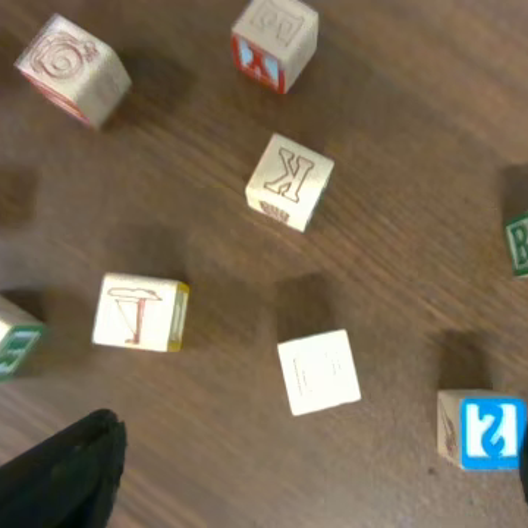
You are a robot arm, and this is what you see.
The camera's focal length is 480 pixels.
> Seen from the camera, would moving rightward make the gripper's sideways miss of the pale cube at (143, 301) worse?
Yes.
> Would shifting the gripper to the left, as the camera sees it, shrink its sideways misalignment with the pale cube at (143, 301)?
Yes.
